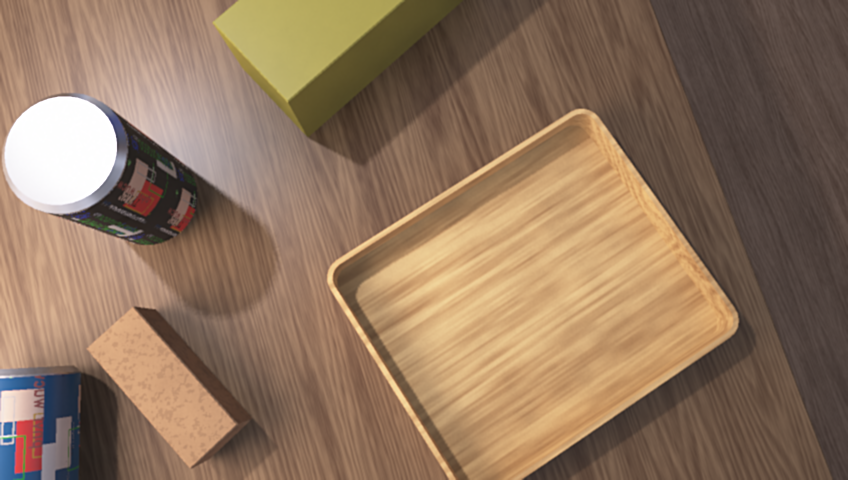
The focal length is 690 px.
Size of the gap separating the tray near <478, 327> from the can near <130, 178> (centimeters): 10.5 centimeters
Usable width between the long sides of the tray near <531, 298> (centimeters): 17.1 centimeters
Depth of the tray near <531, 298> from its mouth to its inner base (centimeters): 2.4 centimeters
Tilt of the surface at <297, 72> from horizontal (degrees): 0°
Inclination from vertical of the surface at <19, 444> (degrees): 60°
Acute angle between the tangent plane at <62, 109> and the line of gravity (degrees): 90°
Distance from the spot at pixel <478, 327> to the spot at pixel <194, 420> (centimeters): 18.9 centimeters
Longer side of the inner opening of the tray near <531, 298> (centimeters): 20.4 centimeters
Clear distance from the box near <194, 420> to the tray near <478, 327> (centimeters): 9.0 centimeters
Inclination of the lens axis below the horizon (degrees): 81°
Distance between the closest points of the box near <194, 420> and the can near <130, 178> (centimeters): 4.4 centimeters
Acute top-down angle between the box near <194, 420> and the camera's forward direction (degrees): 43°
